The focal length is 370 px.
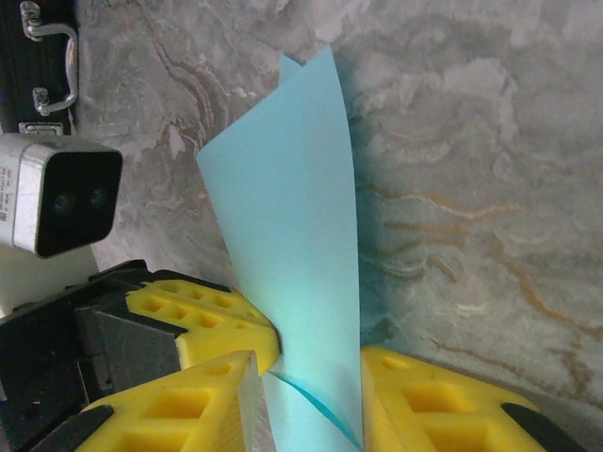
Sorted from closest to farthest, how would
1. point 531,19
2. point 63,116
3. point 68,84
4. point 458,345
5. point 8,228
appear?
point 531,19, point 458,345, point 8,228, point 68,84, point 63,116

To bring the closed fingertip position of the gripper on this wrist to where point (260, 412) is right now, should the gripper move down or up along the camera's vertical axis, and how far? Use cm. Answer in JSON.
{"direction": "down", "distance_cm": 6.1}

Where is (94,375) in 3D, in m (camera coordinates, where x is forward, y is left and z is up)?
(0.147, 0.084, -0.060)

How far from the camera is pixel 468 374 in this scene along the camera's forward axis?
3.41 inches

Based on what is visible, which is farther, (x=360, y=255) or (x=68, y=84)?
(x=68, y=84)

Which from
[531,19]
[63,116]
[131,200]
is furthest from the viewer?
[63,116]

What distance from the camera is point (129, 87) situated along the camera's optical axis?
245mm

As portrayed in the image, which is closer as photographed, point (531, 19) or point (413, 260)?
point (531, 19)

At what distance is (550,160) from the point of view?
0.064 metres

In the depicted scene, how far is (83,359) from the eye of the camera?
0.478ft

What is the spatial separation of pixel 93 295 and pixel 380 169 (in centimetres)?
13.4

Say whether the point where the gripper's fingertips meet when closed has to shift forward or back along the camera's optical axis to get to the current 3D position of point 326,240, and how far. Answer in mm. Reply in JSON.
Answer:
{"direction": "forward", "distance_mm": 20}

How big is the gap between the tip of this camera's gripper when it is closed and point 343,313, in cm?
2.4

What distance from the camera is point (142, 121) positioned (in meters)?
0.237

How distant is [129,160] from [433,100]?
0.857ft

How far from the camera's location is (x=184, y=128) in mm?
187

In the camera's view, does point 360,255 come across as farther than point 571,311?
Yes

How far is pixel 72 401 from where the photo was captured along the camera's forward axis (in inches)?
5.65

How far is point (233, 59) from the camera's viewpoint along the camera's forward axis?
0.138m

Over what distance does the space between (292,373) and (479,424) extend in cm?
10.0

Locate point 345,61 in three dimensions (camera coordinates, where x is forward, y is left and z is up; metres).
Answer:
(0.096, -0.011, 0.043)

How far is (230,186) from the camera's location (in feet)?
0.516

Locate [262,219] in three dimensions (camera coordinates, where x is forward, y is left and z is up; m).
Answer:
(0.142, 0.016, 0.003)

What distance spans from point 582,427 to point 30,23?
1.356 ft

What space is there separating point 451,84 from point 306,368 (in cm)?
10.9

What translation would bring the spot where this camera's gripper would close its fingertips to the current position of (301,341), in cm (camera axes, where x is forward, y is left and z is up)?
(4.5, 0.2, -0.8)

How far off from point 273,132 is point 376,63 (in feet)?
0.147
